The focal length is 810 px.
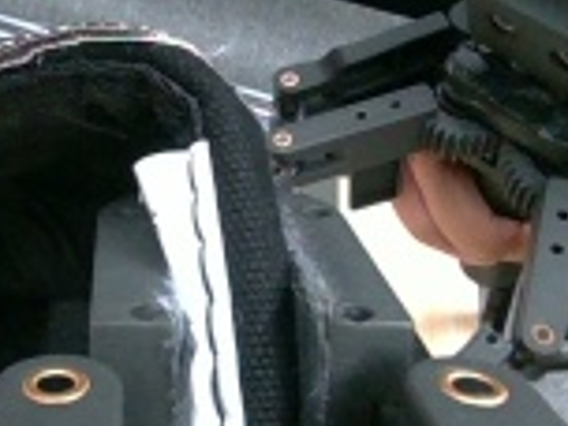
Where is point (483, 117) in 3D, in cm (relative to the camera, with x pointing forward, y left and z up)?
(24.3, -5.5, 2.7)

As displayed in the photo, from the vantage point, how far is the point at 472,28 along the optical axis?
23.8 cm

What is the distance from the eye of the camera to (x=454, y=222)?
0.916 ft

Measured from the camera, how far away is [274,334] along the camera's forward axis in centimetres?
8.9

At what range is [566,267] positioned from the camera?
8.64 inches

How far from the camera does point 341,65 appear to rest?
0.250 metres

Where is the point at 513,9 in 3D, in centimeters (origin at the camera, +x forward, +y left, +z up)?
(21.6, -5.6, 5.1)

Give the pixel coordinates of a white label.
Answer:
(199,300)

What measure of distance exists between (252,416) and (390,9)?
1521 millimetres

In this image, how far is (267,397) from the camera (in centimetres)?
8.7

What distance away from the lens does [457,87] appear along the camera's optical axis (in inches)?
9.58

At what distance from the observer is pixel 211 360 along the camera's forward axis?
3.41 inches

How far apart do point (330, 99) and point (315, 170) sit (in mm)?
24
